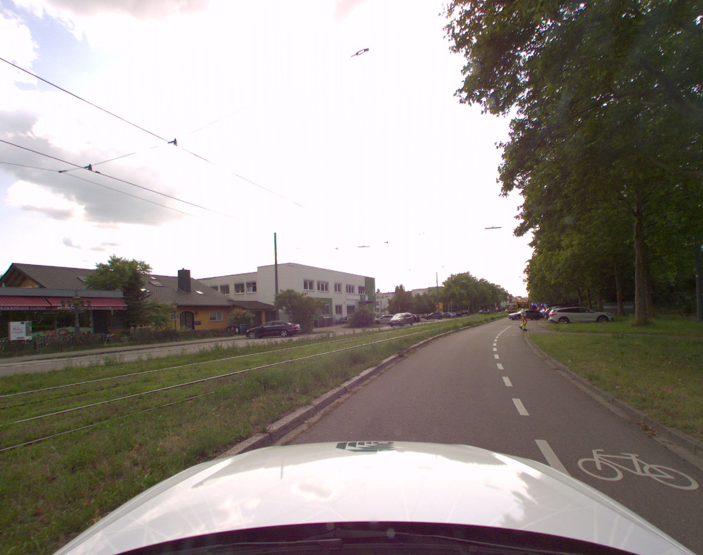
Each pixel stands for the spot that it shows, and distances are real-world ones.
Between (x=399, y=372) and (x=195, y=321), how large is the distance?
36289 millimetres

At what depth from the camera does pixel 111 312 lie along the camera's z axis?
93.0 feet

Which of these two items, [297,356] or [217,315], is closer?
[297,356]

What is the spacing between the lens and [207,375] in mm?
9612

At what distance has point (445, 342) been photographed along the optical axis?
16.1 m

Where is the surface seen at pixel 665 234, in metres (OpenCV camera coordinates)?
(18.30, -2.43, 20.35)

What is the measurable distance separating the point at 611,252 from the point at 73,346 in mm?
39988

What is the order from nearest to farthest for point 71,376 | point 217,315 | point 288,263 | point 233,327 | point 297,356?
point 71,376
point 297,356
point 233,327
point 217,315
point 288,263

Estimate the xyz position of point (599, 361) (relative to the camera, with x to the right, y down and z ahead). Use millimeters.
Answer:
(6034, 2021, 8244)

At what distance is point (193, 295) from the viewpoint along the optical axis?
41.5 metres

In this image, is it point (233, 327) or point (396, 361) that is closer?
point (396, 361)

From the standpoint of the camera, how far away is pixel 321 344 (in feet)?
59.5

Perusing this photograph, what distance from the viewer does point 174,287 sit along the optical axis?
4251 cm

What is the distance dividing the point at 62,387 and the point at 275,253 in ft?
105

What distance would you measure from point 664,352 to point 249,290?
173ft

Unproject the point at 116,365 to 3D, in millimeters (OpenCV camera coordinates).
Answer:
(-7743, 2886, 11598)

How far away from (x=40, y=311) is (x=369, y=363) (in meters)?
29.8

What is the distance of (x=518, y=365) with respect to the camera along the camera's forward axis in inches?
355

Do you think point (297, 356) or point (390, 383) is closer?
point (390, 383)

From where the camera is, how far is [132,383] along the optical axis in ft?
28.4

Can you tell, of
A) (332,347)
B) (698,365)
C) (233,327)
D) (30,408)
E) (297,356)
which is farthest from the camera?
(233,327)

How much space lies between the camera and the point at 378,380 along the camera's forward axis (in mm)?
7458

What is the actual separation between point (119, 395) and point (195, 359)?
5863 mm
